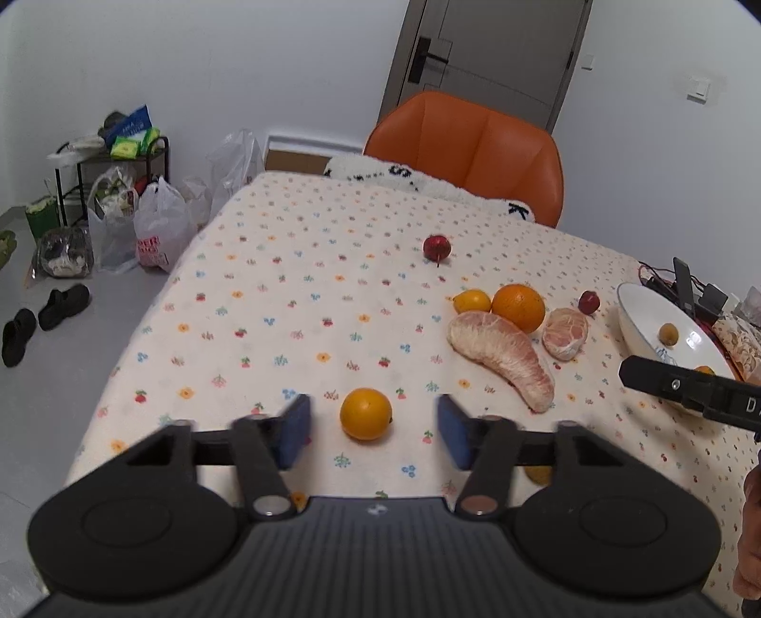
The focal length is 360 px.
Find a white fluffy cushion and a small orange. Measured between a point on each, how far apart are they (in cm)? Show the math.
White fluffy cushion: pixel (428, 184), depth ~ 73.0 cm
Small orange: pixel (365, 413), depth ~ 15.7 cm
Gap across the image ~ 35.4 cm
Depth gap = 73.0 - 15.7 = 57.3 cm
Straight-line distance = sqrt(gap across the image**2 + depth gap**2) = sqrt(35.4**2 + 57.3**2) = 67.4 cm
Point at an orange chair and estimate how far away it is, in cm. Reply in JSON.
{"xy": [468, 146], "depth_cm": 77.9}
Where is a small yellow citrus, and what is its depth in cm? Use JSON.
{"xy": [471, 302], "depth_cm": 26.3}
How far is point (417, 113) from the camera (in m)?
0.751
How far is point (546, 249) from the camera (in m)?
0.448
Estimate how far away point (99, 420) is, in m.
0.132
